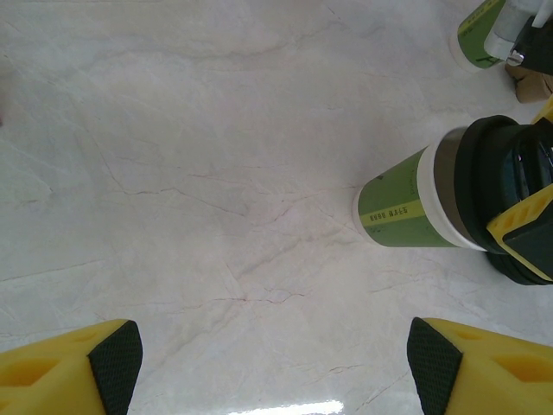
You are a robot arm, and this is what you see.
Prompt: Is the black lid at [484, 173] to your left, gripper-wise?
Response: No.

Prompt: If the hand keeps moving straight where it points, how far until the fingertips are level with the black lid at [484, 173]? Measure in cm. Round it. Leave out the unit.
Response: 12

